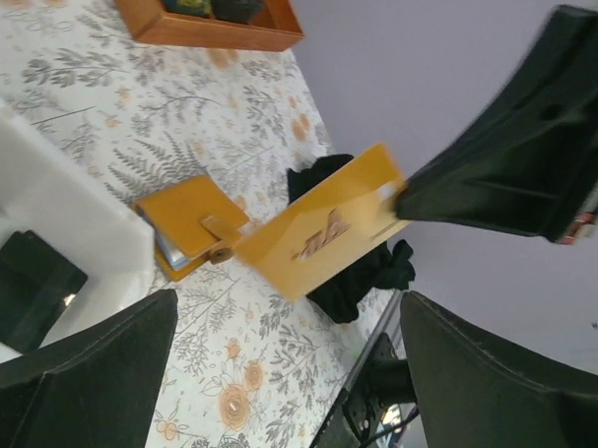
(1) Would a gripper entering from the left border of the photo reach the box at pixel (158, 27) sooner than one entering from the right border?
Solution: yes
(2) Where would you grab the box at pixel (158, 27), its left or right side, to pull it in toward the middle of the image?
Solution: right
